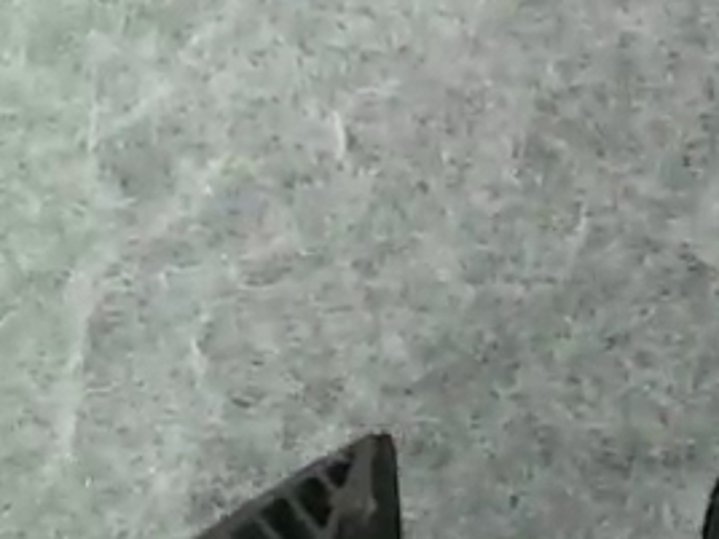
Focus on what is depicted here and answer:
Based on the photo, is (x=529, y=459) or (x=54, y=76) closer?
(x=529, y=459)

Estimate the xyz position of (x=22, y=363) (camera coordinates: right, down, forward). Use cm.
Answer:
(-5.1, 1.4, 19.0)

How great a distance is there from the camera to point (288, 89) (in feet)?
0.666

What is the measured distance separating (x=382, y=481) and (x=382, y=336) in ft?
0.214

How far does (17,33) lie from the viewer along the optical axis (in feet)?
0.687

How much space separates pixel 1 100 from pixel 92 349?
46 millimetres

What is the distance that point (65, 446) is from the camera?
186 millimetres

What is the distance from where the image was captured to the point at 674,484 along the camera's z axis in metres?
0.180

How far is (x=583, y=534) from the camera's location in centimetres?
17.8

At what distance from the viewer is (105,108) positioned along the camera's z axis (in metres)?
0.203

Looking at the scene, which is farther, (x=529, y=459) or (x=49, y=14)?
(x=49, y=14)

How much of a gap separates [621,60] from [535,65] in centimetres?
1.5

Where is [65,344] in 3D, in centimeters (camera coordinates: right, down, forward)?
(-4.5, 1.1, 19.0)

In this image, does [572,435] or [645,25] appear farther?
[645,25]

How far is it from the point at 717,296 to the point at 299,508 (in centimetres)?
9.7

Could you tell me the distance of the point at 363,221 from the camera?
0.642 feet

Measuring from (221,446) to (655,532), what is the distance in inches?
2.60

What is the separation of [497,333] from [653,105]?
0.157 feet

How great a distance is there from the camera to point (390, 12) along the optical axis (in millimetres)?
207

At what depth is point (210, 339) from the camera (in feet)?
0.623

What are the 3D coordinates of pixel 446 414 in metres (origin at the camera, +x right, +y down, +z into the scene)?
(0.013, 0.022, 0.186)
